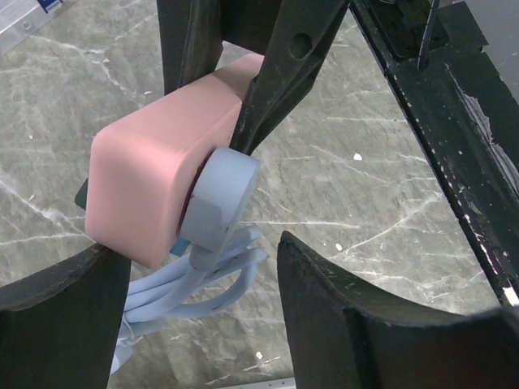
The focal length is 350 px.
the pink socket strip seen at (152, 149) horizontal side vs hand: Left
